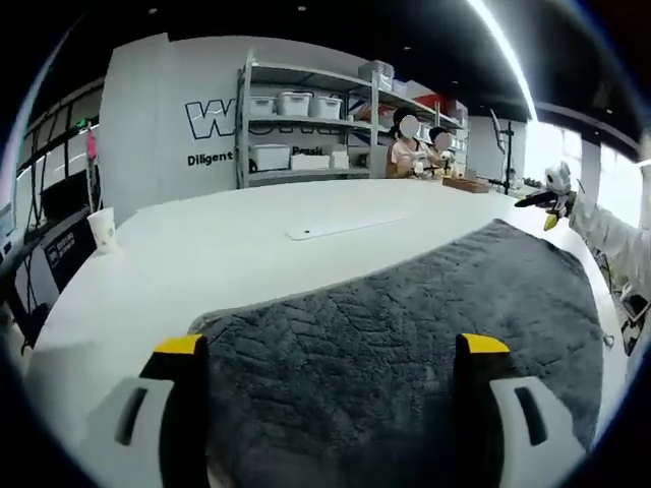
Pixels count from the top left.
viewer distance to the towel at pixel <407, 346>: 14 centimeters
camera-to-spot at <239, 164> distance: 215 centimeters
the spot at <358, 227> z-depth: 40 centimeters
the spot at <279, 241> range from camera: 33 centimeters
